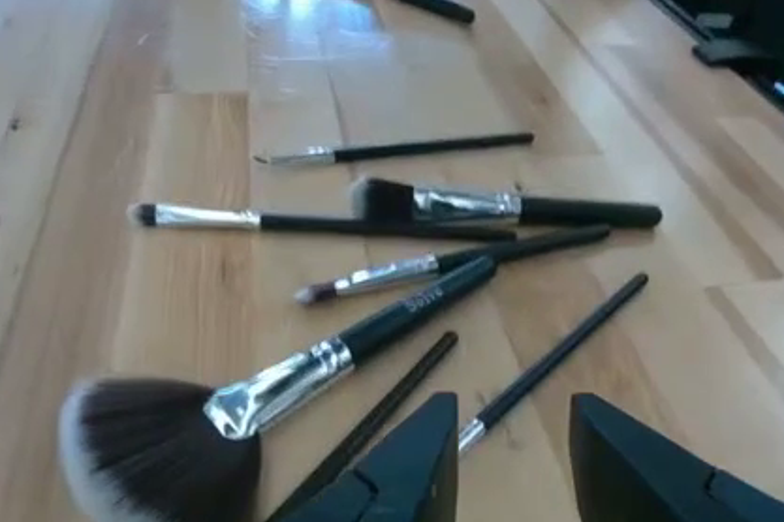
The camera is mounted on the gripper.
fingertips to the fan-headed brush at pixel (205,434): 10.7cm
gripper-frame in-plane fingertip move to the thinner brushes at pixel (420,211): Left 2.8cm; up 1.1cm
